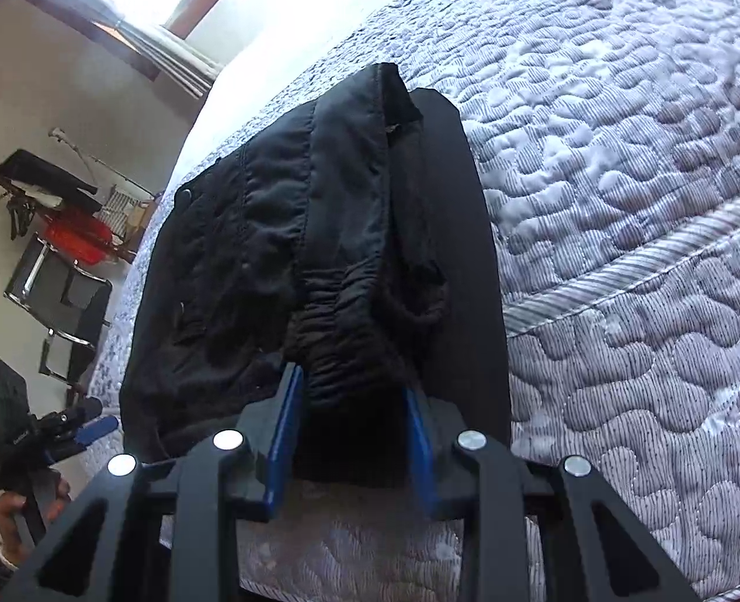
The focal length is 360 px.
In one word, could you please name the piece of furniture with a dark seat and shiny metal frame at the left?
Chair
Is pixel (363, 172) set back farther from the camera than pixel (103, 137)? Write 1 for yes and 0 for no.
0
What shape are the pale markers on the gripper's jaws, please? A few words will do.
Round, like small discs
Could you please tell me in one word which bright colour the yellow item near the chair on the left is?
Red
